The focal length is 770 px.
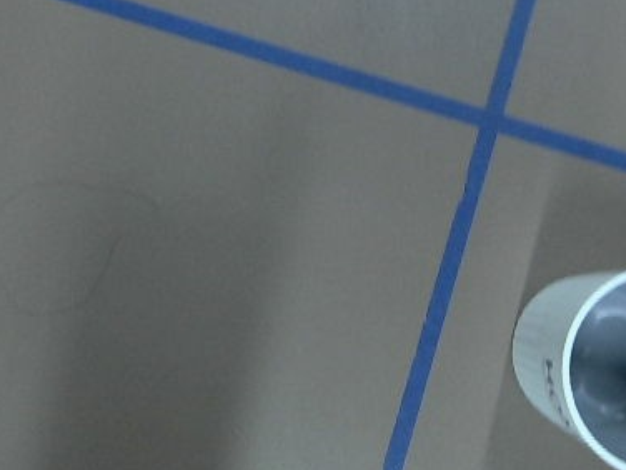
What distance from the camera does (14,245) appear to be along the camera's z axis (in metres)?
0.396

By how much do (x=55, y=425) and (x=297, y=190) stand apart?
16.7 cm

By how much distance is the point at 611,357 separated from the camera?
1.276 ft

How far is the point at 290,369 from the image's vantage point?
1.284 ft

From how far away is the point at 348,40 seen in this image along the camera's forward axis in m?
0.401

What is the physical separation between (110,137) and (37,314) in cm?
9.5

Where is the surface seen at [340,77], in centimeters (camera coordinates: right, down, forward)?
(1.4, -8.2, 39.9)

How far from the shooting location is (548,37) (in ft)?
1.311

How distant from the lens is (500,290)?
39.3cm

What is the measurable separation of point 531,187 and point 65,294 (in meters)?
0.244

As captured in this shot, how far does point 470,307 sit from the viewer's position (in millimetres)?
392

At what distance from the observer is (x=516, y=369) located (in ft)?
1.251

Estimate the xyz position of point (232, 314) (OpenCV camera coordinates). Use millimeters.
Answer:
(-41, 40, 393)

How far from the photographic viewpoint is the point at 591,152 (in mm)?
396

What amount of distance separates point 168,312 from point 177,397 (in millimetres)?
43

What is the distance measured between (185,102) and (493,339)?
0.199 metres

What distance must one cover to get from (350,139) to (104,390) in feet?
0.581

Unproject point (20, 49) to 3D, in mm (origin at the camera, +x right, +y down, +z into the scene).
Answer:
(-148, -94, 402)
